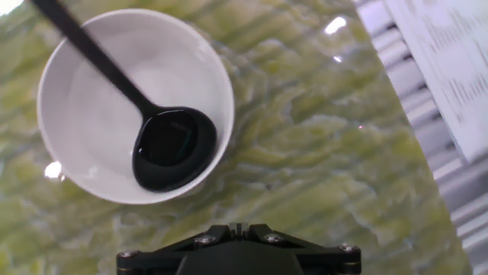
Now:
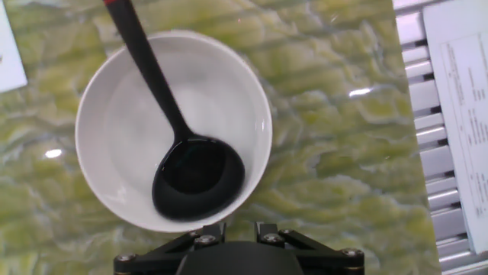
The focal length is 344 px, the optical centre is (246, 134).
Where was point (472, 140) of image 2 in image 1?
[434, 46]
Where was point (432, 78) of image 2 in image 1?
out of view
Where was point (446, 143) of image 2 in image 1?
[411, 57]
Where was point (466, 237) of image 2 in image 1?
[453, 146]
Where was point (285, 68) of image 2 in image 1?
[235, 24]
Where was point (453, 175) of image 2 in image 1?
[426, 87]
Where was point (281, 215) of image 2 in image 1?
[269, 168]
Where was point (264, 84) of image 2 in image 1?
[216, 46]
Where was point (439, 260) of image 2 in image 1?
[433, 175]
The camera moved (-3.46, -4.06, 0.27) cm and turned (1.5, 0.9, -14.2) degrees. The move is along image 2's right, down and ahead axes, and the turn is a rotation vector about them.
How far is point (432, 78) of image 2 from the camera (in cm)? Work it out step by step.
Same point in image 1: out of view, so can't triangulate
Depth by eye ≈ 40.7 cm
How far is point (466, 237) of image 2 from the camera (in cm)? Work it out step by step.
Same point in image 1: (453, 146)
Lens distortion: small
Corrected for the turn = (453, 146) rotated by (-1.5, -0.9, 14.2) degrees = (436, 204)
Parallax in y = 204 - 237 = -33 px
Pixels from centre = 204 - 134 = 70 px
Depth = (focal length · move down - pixels from centre · move ahead) / parallax = (344 · (-4.06) - 70 · 0.27) / (-33) = (-1396.64 - 18.9) / (-33) = -1415.54 / (-33) = 42.9 cm
